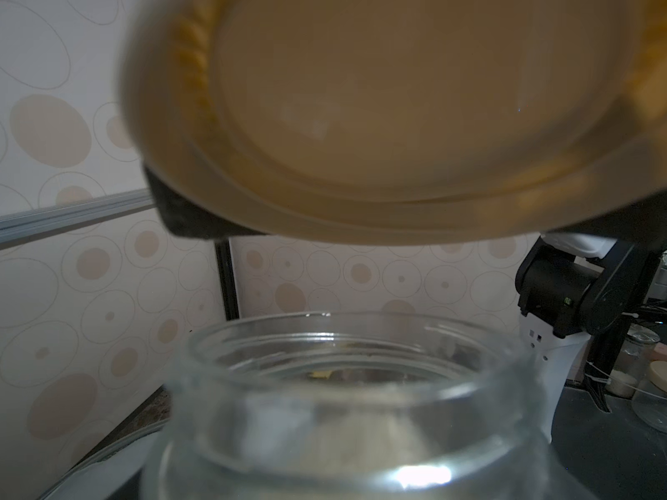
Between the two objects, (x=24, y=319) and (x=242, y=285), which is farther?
(x=242, y=285)

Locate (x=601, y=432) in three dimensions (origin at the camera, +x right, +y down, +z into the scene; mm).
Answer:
(563, 359, 549)

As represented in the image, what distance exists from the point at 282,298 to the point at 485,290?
0.583 meters

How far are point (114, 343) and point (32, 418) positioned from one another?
15.3 centimetres

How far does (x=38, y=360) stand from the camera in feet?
1.691

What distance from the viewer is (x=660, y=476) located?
1.545ft

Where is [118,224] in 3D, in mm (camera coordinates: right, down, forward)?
(-449, -50, 614)

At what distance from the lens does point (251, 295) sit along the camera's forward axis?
3.044 feet

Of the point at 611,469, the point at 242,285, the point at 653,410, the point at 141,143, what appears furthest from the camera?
the point at 242,285

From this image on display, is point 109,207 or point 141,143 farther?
point 109,207

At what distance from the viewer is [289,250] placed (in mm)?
827

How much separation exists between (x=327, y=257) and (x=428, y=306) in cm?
30.3

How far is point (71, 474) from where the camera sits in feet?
0.839

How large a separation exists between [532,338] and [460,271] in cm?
33.2

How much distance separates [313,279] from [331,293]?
6.6 cm

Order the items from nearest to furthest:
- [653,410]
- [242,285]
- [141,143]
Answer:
[141,143]
[653,410]
[242,285]

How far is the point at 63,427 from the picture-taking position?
0.558 meters

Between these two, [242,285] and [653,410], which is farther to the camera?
[242,285]

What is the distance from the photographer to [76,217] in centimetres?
52.0

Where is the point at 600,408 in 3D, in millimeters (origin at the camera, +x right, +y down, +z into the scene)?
(610, 339, 598)

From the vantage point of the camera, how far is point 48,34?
485 millimetres

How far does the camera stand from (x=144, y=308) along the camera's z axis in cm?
68.6

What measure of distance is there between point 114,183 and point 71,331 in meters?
0.279
